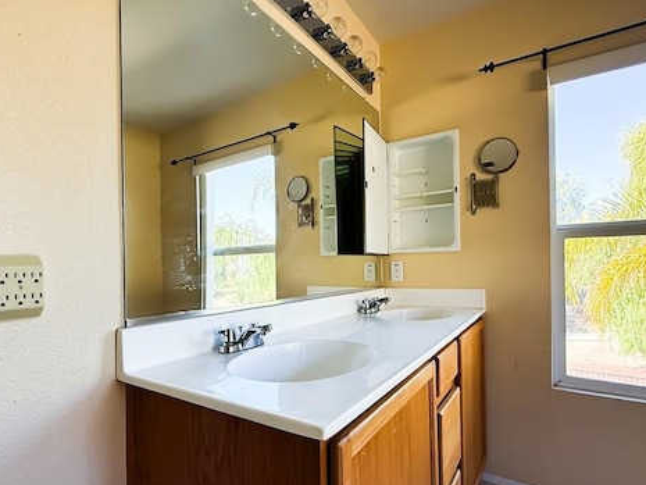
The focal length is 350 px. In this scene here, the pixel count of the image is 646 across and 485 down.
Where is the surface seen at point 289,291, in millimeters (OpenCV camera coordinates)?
(-141, 211, 1446)

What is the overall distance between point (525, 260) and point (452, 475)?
1.09 meters

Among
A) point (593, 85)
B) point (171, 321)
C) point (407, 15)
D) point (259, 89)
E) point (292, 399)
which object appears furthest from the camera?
point (407, 15)

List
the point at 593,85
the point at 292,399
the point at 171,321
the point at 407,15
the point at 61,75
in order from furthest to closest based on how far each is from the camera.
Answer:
the point at 407,15, the point at 593,85, the point at 171,321, the point at 61,75, the point at 292,399

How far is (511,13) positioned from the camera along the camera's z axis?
189 centimetres

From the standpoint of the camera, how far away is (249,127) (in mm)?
1337

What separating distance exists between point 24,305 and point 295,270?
3.15 ft

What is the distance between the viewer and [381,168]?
2102 mm

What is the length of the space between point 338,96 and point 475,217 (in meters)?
0.97

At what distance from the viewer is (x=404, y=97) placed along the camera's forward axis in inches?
86.1

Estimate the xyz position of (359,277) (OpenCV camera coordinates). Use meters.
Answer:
(0.20, 0.21, 1.96)

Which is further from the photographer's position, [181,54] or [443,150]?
[443,150]

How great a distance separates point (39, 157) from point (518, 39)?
2.12m

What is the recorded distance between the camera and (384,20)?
2070 millimetres

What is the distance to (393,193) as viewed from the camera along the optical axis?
7.27ft

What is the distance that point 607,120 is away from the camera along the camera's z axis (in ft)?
5.41

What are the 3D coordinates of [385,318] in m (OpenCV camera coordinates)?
(0.31, 0.39, 1.71)

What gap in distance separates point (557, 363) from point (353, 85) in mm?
1781

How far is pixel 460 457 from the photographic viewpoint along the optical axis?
4.13 ft

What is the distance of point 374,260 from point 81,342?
1.61 m

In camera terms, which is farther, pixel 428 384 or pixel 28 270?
pixel 428 384

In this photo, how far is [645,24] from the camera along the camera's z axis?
5.19 ft

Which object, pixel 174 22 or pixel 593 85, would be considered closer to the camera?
pixel 174 22
